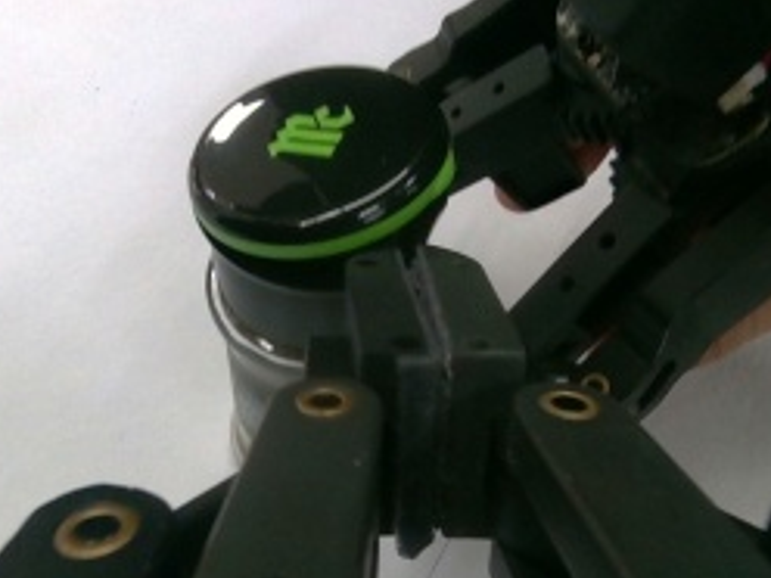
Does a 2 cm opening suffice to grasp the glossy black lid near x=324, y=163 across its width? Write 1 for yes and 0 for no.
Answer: 0
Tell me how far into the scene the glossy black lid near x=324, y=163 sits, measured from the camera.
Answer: It's roughly 0.105 m from the lens.
